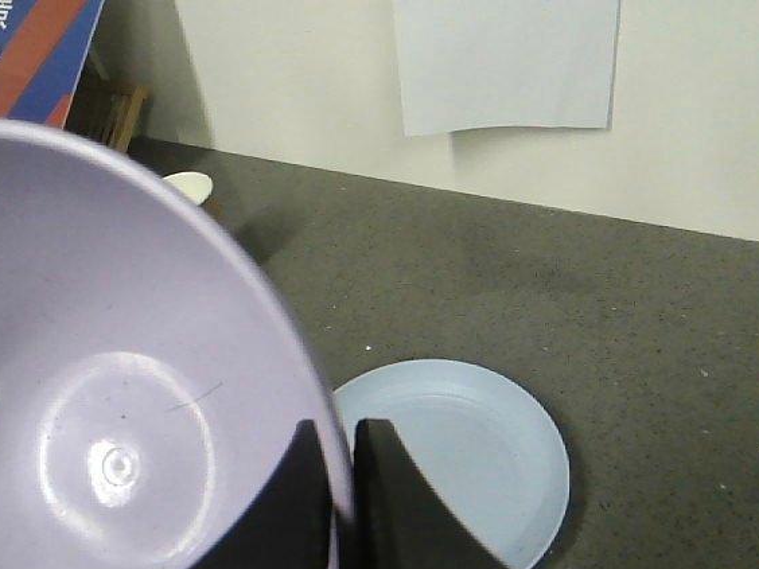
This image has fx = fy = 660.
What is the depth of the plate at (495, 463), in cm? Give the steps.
Physical size ≈ 20.4 cm
Edge pixels: (374, 369), (563, 515)
Size in the image = sqrt((563 - 374)^2 + (515 - 369)^2) = 239 px
Depth = focal length * physical size / size in the image = 660 * 20.4 / 239 = 56.3 cm
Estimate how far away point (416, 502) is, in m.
0.09
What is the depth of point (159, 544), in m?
0.16
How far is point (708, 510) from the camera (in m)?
0.48
